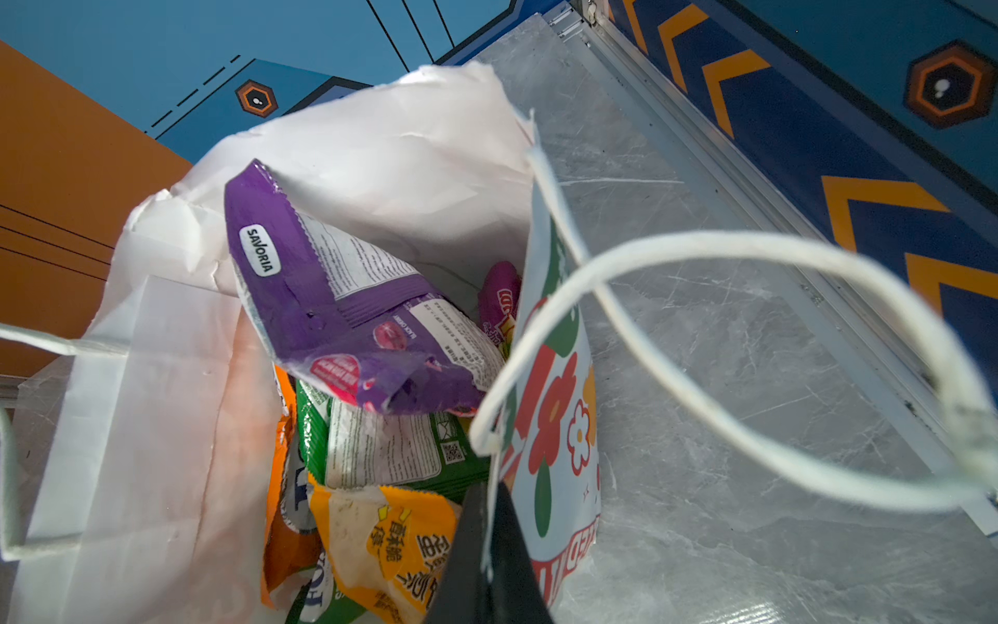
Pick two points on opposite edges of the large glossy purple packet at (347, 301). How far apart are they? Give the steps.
True span ≈ 5.8 cm
Opposite edges: (296, 376), (382, 250)
Span in the image = √((382 - 296)² + (376 - 250)²) = 153 px
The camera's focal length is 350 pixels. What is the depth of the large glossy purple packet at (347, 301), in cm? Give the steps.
Distance from the camera = focal length × true span / span in the image = 350 × 5.8 / 153 = 13.3 cm
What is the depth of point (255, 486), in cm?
17.6
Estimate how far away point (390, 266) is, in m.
0.144
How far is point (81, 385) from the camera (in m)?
0.132
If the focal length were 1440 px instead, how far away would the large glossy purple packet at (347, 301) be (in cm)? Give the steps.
Distance from the camera = focal length × true span / span in the image = 1440 × 5.8 / 153 = 54.6 cm
